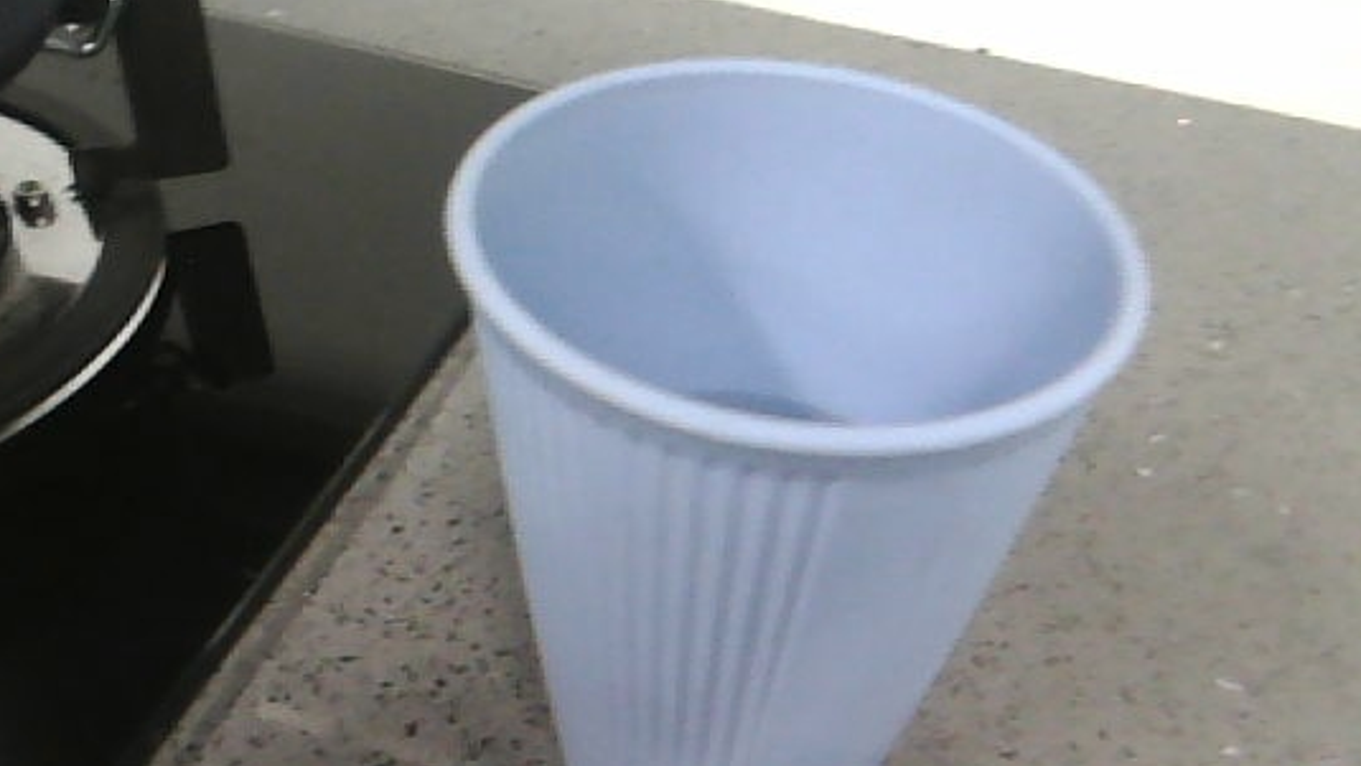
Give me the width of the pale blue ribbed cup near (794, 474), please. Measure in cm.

7.8cm

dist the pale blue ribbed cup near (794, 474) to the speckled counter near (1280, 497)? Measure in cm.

20.1cm

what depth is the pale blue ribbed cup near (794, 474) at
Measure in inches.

5.0in

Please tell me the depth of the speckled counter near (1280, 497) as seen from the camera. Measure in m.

0.285m

